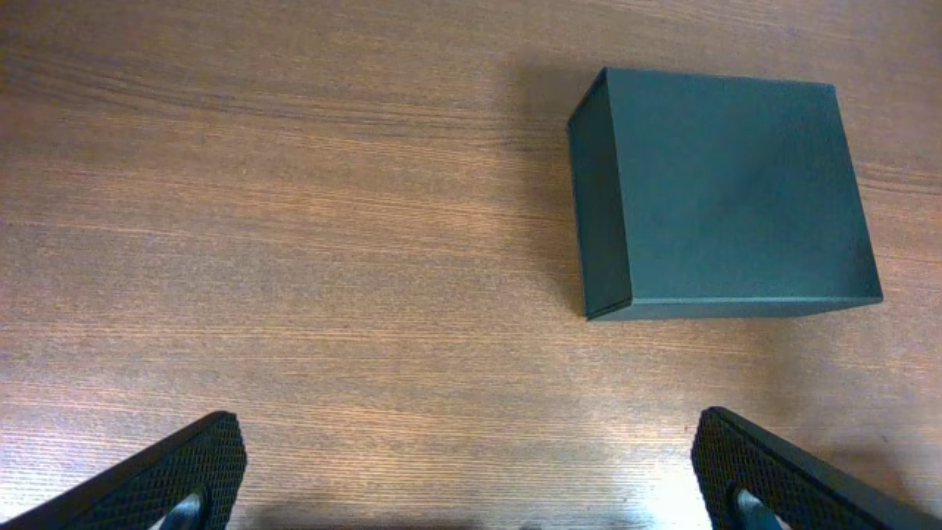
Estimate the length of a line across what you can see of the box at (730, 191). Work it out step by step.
Physical size ~ 21.7 cm
Opposite edges: (574, 194), (857, 189)
Apparent size = sqrt((857 - 574)**2 + (194 - 189)**2) = 283 px
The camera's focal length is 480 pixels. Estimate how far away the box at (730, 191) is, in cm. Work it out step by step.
Depth = focal length * physical size / apparent size = 480 * 21.7 / 283 = 36.8 cm
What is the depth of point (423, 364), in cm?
36.9
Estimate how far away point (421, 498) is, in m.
0.348
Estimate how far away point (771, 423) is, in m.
0.405
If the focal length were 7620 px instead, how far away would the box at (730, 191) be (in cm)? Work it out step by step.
Depth = focal length * physical size / apparent size = 7620 * 21.7 / 283 = 584.3 cm
